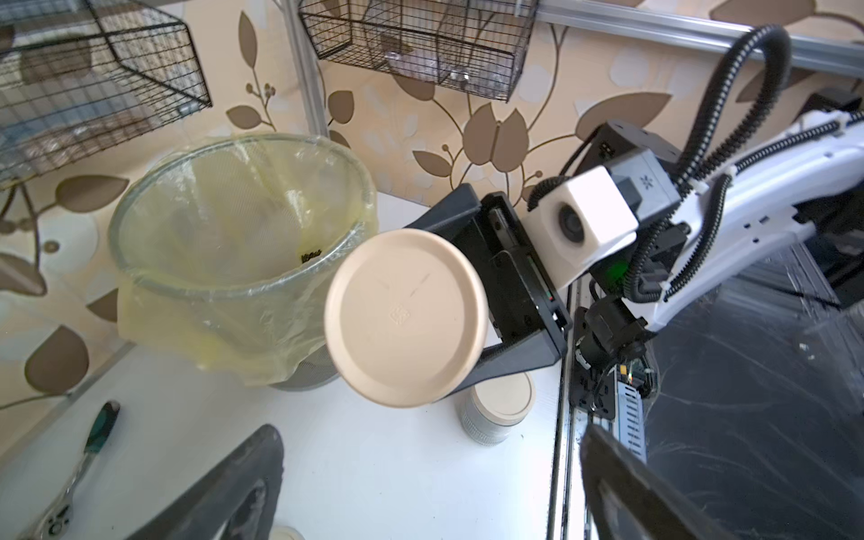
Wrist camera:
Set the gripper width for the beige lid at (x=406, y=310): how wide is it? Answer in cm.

~8.0 cm

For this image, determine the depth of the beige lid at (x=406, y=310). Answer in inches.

~5.8 in

